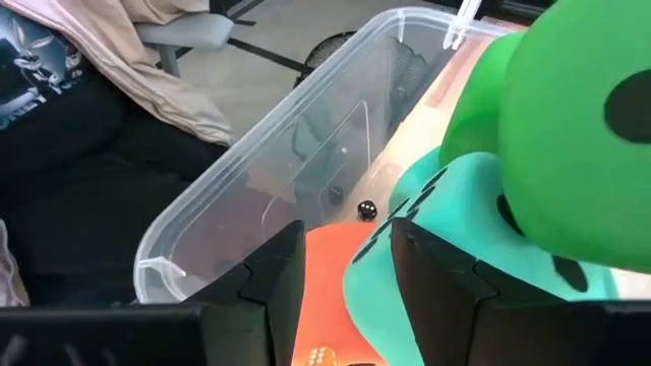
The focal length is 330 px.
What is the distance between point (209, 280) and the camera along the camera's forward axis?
168mm

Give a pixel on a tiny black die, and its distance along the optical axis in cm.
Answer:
[364,210], 29.6 cm

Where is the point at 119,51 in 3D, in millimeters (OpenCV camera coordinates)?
(-388, -248, 627)

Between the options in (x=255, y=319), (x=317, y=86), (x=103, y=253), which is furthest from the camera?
(x=103, y=253)

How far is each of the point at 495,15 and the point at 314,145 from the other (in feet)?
1.479

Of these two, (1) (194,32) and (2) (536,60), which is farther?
(1) (194,32)

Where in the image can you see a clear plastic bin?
(254,163)

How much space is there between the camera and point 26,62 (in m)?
0.539

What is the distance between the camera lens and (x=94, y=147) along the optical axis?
593 millimetres

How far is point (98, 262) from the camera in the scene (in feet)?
1.663

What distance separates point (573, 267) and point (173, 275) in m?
0.154

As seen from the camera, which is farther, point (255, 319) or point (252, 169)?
point (252, 169)

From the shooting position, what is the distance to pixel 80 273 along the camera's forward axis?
515 millimetres

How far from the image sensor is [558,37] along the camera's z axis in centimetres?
8.9

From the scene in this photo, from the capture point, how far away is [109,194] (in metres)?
0.544

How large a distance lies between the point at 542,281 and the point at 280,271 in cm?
9.4

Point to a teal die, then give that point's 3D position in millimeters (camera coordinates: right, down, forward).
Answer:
(463, 208), at (47, 9, 111)

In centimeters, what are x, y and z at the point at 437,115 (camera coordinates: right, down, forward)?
(13.3, -7.6, 38.3)

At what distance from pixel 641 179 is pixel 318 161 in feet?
0.590

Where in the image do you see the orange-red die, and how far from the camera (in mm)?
[331, 295], 194 mm

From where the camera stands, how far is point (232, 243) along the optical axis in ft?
0.612
